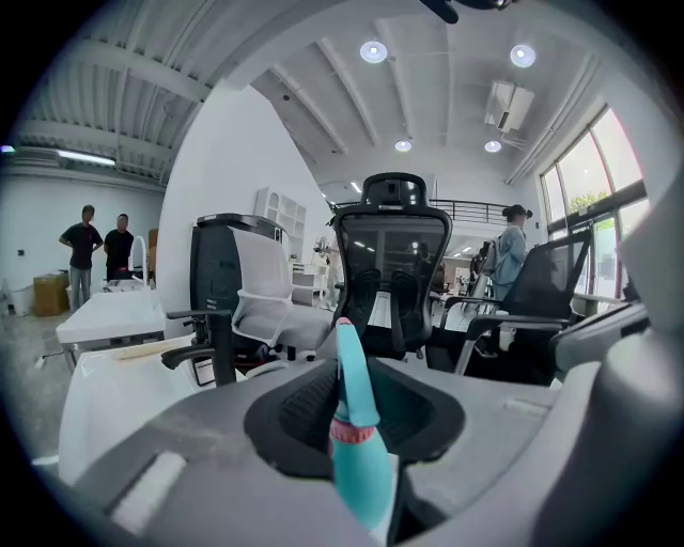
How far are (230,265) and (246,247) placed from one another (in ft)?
0.822

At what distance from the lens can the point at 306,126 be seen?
4203 millimetres

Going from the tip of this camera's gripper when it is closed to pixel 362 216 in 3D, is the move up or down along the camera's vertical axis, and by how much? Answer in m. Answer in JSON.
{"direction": "up", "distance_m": 0.308}

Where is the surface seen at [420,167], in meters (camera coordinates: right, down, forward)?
(2.594, -3.705, 4.629)

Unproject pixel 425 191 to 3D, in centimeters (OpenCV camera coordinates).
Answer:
(35.9, -37.0, 62.5)

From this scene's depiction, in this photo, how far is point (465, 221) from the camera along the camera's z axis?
4141mm

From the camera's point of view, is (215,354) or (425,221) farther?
(425,221)

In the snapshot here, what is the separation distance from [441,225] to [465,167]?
614.9 cm

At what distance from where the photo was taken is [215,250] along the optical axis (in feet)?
2.941

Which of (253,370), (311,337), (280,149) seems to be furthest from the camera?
(280,149)

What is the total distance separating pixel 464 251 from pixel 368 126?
5.780 meters

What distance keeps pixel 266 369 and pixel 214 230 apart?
37.59 inches

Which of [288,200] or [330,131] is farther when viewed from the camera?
[330,131]

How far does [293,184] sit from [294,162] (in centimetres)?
44.5

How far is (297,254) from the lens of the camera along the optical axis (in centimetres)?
290.3

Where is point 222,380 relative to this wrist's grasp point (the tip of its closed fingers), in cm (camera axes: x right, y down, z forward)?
(-21.4, 12.6, 9.5)

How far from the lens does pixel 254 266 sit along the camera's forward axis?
791mm

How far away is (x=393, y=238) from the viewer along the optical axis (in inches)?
26.01

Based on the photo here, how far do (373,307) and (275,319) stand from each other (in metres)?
0.438

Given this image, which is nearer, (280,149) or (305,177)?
(280,149)

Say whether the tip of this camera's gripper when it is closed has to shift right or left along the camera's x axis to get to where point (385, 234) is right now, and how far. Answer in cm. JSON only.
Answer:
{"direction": "right", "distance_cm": 16.5}

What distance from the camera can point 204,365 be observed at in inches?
8.90

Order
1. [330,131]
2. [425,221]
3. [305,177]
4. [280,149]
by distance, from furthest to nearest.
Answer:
[330,131], [305,177], [280,149], [425,221]

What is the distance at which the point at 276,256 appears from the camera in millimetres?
1016

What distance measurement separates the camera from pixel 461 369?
37.5cm

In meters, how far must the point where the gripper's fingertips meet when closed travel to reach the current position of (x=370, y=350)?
0.655

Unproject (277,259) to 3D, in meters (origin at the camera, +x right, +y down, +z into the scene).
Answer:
(-0.448, -0.107, 1.024)
